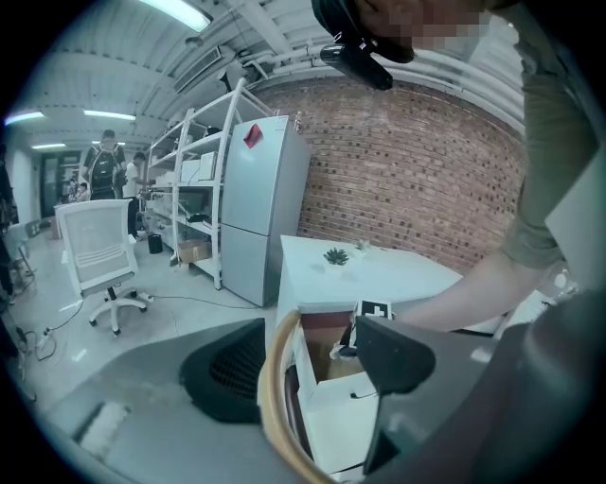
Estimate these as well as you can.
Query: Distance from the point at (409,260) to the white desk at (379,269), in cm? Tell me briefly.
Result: Just about 43.4 cm.
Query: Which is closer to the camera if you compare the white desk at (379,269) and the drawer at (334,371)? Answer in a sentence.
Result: The drawer is nearer the lens.
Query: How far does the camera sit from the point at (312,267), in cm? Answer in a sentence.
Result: That's 46.2 cm.
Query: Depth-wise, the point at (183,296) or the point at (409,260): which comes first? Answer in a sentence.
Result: The closer one is the point at (409,260).
